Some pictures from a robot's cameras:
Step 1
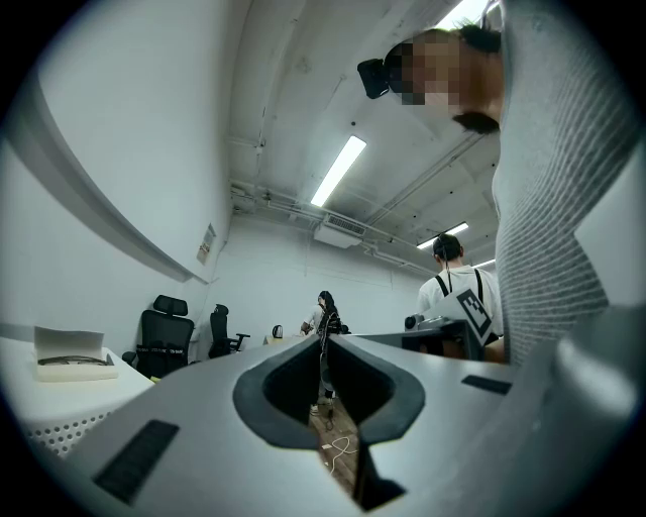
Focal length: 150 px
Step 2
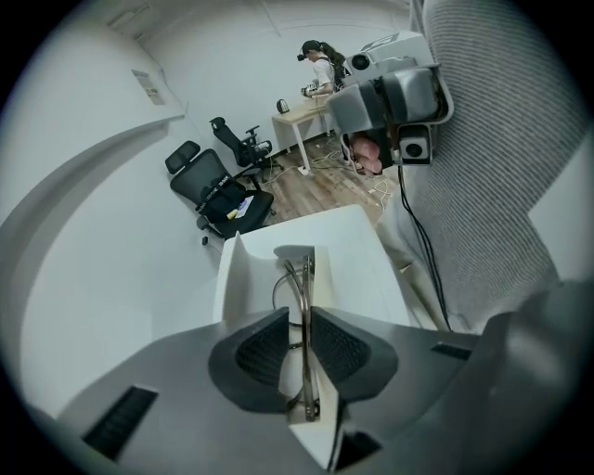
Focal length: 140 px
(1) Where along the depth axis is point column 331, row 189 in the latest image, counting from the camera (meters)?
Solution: It's about 1.65 meters away.
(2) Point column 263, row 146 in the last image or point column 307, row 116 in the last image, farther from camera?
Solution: Point column 263, row 146 in the last image is further away.
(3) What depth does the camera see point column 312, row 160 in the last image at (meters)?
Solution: It's 2.11 meters away.
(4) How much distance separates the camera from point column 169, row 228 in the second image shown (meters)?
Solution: It's 0.84 meters away.
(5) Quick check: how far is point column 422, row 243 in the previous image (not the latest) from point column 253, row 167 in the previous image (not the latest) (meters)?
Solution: I get 4.02 meters.
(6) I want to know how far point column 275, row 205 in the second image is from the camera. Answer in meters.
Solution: It's roughly 1.86 meters from the lens.
